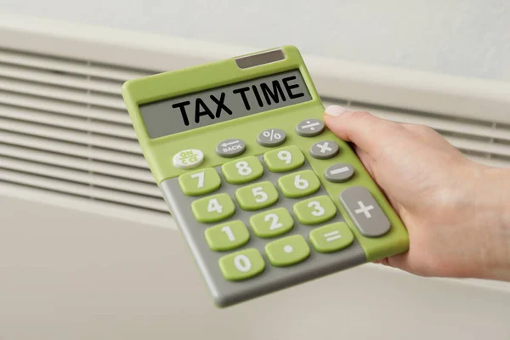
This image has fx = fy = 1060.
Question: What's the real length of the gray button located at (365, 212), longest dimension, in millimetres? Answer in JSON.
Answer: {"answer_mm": 32}

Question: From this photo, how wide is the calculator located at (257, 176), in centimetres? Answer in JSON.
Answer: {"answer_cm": 12.3}

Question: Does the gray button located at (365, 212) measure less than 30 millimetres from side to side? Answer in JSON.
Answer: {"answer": true}

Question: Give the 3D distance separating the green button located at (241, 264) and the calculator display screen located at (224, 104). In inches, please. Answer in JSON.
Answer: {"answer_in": 4.4}

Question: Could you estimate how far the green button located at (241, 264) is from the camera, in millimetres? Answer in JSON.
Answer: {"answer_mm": 556}

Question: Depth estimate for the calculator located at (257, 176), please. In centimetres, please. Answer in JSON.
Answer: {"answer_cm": 59.5}

